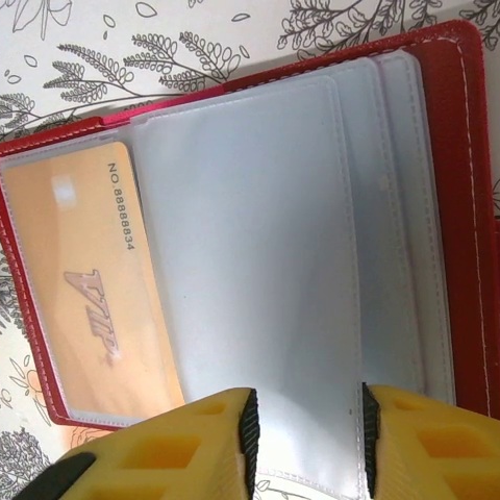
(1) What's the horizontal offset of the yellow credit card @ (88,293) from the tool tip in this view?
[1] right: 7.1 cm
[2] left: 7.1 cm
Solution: [2] left: 7.1 cm
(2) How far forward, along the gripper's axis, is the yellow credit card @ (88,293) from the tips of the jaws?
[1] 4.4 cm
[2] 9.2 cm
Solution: [1] 4.4 cm
